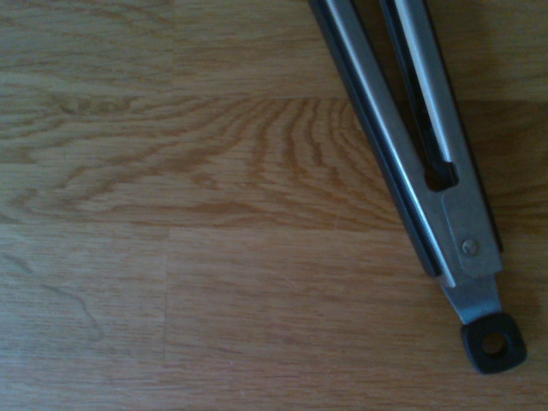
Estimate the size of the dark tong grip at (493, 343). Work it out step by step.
Actual size ≈ 2.1 cm
Endpoints: (483, 317), (504, 370)
Size in the image = sqrt((504 - 483)^2 + (370 - 317)^2) = 57 px
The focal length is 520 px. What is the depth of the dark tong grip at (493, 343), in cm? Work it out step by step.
Distance = focal length * actual size / size in the image = 520 * 2.1 / 57 = 19.2 cm
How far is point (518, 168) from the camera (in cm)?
20.4
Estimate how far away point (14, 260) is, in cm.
20.8
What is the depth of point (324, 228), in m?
0.205
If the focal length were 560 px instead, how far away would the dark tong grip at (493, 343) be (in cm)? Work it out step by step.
Distance = focal length * actual size / size in the image = 560 * 2.1 / 57 = 20.6 cm
